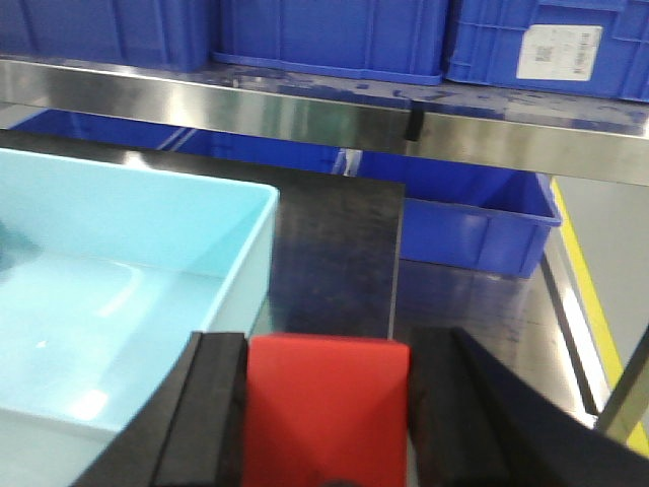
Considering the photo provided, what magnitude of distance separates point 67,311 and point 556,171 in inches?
20.70

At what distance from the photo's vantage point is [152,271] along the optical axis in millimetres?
457

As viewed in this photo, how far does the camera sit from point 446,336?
10.6cm

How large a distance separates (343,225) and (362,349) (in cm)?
44.3

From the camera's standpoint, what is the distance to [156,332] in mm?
394

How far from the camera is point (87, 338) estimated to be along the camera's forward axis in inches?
15.17

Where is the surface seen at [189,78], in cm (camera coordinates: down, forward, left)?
(-18.6, 63.5, 17.1)

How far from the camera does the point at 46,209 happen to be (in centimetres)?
45.3

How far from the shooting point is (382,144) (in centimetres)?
60.4

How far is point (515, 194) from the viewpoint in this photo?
1.311 m

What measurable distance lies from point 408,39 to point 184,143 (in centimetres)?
77.2

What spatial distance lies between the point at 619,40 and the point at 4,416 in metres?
0.782

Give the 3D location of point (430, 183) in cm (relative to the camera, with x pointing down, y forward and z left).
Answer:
(-11.7, 136.0, -28.8)

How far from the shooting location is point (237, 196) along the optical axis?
1.355 feet

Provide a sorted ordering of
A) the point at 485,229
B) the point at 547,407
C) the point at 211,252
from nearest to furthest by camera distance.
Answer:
the point at 547,407 → the point at 211,252 → the point at 485,229

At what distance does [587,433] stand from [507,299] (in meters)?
1.079

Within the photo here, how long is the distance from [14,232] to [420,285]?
82.7 cm

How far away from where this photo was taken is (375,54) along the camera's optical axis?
2.384 feet

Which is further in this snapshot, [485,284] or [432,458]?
[485,284]

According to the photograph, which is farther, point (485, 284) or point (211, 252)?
point (485, 284)

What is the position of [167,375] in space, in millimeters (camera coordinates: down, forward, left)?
(28, 95, 29)

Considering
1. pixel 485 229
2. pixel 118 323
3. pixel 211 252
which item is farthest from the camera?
pixel 485 229

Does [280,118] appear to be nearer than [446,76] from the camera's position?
Yes
